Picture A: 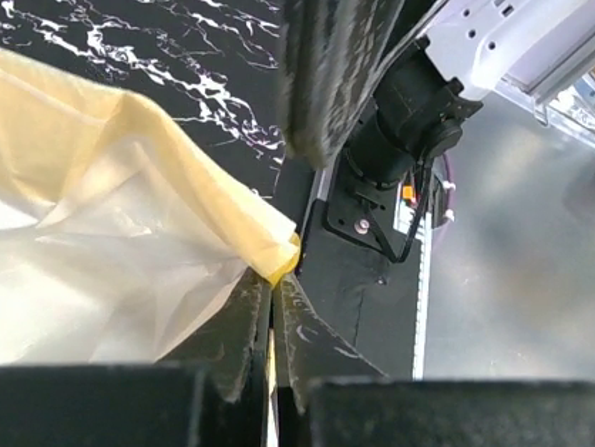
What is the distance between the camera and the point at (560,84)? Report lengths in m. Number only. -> 0.790
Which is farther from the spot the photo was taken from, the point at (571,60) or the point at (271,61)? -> point at (571,60)
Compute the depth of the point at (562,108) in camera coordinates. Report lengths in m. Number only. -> 0.821
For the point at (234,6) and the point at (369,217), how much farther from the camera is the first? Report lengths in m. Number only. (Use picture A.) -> 0.091
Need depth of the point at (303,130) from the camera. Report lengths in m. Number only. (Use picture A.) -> 0.113
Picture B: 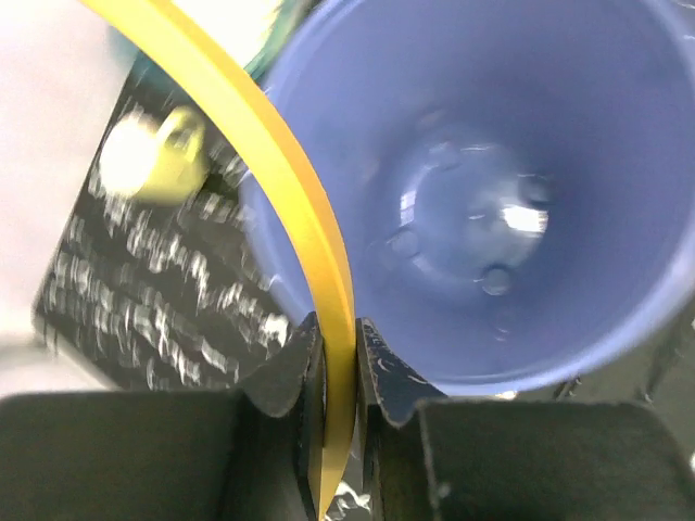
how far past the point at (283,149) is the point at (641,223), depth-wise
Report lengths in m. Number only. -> 0.119
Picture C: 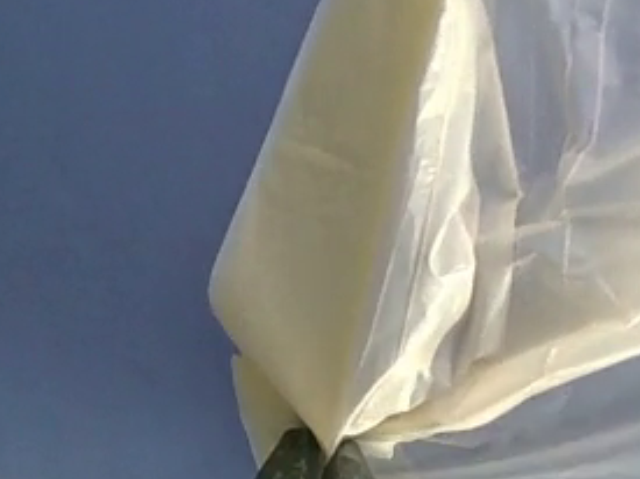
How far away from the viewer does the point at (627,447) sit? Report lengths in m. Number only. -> 0.171
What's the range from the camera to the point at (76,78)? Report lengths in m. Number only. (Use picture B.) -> 0.590
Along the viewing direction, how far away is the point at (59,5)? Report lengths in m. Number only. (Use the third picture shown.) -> 0.165
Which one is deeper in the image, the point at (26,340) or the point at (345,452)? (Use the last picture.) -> point at (26,340)
